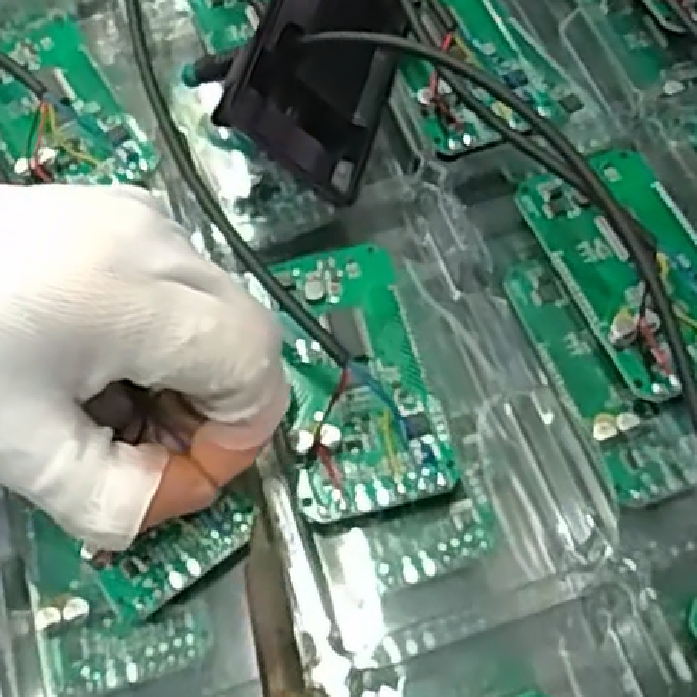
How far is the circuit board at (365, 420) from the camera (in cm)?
26.2
